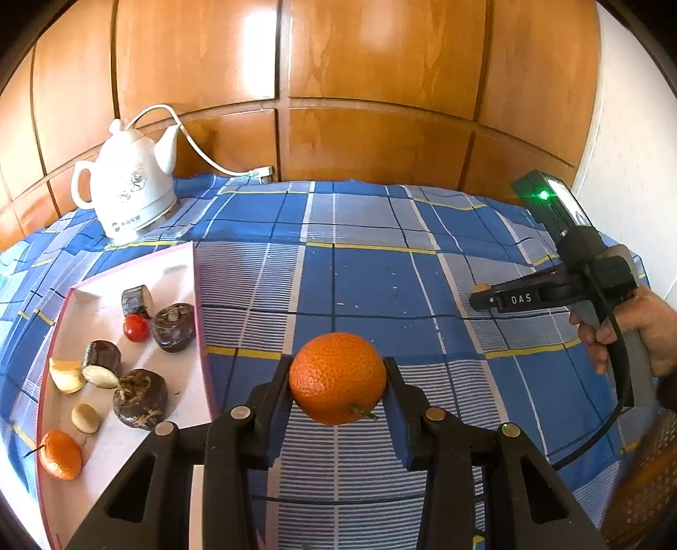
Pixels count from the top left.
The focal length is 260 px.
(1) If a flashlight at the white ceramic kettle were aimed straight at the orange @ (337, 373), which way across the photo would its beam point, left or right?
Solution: right
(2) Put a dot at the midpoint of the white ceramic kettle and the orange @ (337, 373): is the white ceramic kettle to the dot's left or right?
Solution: left
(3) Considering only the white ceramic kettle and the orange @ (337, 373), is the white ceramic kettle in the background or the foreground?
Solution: the background
